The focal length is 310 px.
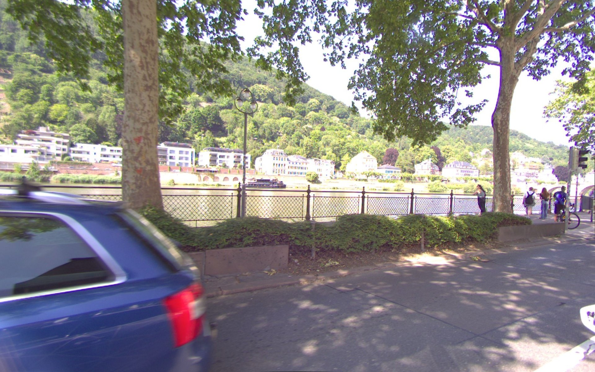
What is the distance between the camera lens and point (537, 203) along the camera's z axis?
16.3m

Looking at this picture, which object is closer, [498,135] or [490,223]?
[490,223]

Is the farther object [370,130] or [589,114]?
[589,114]

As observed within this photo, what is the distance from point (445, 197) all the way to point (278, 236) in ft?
37.6

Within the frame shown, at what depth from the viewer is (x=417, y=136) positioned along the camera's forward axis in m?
14.9

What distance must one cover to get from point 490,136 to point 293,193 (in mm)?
7520

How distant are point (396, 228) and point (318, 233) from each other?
2.07 meters

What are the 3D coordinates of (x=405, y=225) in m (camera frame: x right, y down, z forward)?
(2.46, 0.84, 7.09)

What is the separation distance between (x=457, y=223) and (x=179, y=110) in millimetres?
8776

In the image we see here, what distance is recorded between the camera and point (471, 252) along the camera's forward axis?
306 inches

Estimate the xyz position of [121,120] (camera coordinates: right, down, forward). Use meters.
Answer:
(-2.84, -1.04, 4.85)

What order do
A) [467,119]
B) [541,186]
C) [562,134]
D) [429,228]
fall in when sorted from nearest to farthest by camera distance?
1. [429,228]
2. [467,119]
3. [541,186]
4. [562,134]

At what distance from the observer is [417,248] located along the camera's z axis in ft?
24.5

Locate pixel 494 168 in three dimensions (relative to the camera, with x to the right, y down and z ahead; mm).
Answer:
(7039, -693, 11024)

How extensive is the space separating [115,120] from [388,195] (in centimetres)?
1027

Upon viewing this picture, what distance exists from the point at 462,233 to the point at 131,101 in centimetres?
826

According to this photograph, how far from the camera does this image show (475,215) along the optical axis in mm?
8651

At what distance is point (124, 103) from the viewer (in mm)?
4886

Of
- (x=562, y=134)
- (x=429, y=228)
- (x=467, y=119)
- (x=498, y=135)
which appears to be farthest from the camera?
(x=562, y=134)

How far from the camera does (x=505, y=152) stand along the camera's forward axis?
1097 centimetres

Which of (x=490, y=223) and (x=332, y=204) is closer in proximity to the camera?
(x=490, y=223)

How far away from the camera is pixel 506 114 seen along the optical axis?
1083cm

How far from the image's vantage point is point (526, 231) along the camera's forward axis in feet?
33.1
